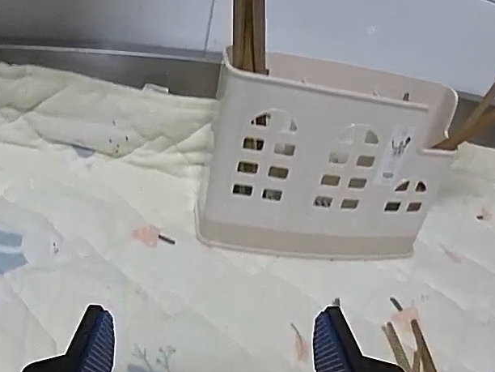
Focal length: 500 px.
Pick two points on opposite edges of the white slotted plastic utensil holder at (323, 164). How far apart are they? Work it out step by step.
Real size ≈ 15.5 cm
Edges: (312, 256), (345, 65)
Size in pixels = √((345 − 312)² + (256 − 65)²) = 194 px
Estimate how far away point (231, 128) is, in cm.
33.8
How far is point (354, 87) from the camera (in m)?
0.385
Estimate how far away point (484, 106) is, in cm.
34.5
